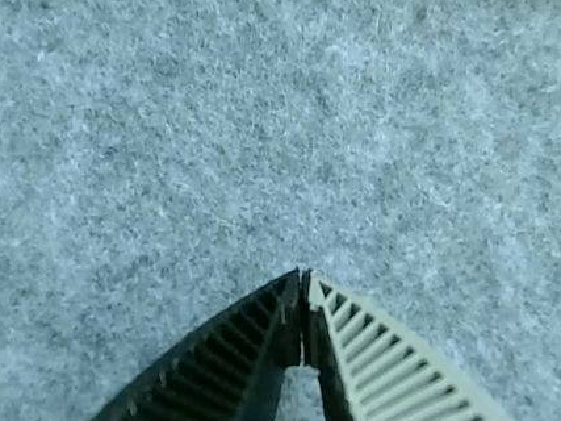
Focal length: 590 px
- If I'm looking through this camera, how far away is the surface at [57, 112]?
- 13.9 centimeters
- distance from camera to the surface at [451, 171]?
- 12.9 centimeters
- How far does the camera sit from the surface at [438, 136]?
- 12.9 centimeters
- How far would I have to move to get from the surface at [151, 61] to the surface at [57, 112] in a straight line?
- 2.4 centimeters
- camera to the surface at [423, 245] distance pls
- 12.9 centimeters
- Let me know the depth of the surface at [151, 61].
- 13.7 centimeters
